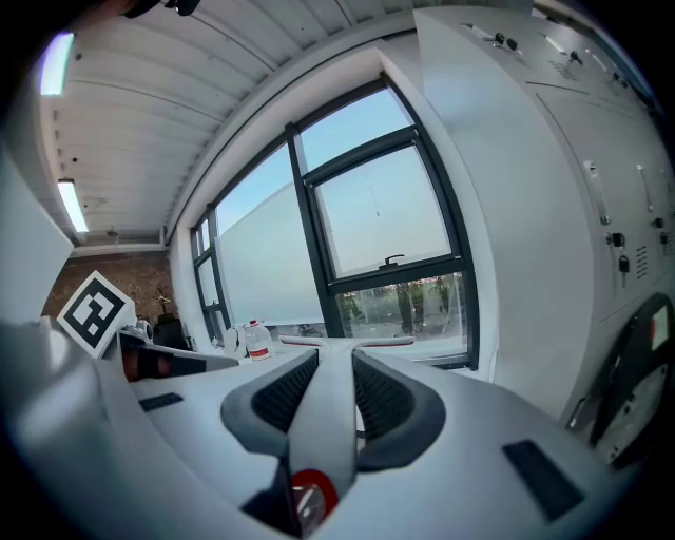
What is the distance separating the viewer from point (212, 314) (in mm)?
2332

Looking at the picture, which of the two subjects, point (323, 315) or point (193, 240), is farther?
point (193, 240)

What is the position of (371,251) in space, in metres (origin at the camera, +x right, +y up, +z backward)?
(0.250, 0.155, -1.061)

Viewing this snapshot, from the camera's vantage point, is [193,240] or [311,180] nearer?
[311,180]

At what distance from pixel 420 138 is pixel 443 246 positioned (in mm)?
684

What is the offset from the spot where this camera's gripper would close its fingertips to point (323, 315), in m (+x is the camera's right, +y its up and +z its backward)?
(-0.079, -0.249, -1.029)

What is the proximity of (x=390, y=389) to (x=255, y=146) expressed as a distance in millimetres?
1994

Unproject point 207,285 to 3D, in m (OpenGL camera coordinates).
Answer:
(-2.145, -0.183, -2.255)

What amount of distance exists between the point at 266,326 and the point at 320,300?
0.886 metres

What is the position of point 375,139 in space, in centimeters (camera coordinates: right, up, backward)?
(26.8, 88.4, -84.5)

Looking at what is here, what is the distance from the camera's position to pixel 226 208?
5.966 ft

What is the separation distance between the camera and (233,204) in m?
1.728

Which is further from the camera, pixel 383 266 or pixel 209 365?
pixel 383 266

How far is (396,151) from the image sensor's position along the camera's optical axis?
2.731 ft

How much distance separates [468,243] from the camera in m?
0.698

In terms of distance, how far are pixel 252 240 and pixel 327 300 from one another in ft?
3.552

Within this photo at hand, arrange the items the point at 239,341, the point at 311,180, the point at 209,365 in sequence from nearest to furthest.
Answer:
the point at 209,365
the point at 311,180
the point at 239,341

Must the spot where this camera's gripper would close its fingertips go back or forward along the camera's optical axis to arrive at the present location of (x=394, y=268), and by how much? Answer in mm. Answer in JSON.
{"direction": "forward", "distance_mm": 841}

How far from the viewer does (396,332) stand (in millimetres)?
1031

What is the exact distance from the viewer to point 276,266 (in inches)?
55.87

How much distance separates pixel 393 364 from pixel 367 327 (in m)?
1.106

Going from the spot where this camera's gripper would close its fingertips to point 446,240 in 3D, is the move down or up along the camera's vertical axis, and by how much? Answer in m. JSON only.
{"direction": "up", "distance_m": 0.254}

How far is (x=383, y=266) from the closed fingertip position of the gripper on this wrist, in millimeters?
960

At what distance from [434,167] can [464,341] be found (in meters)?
1.097

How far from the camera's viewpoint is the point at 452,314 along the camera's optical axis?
0.854 m

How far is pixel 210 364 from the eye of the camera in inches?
4.99

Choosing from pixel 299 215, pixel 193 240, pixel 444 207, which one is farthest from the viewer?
pixel 193 240
